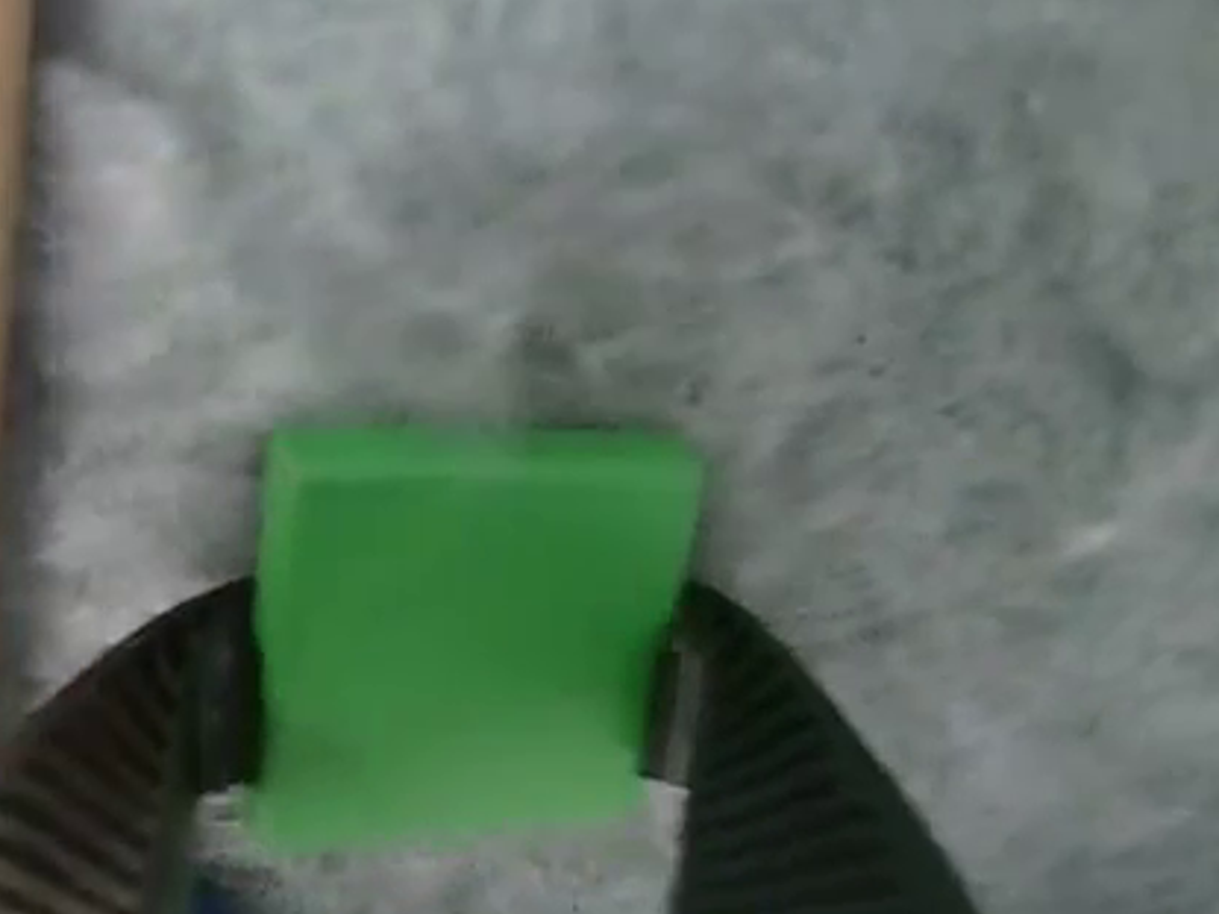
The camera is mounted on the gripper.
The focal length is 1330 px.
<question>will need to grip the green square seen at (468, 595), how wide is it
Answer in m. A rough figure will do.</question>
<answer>0.03 metres</answer>
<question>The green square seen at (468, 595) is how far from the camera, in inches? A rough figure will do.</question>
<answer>4 inches</answer>
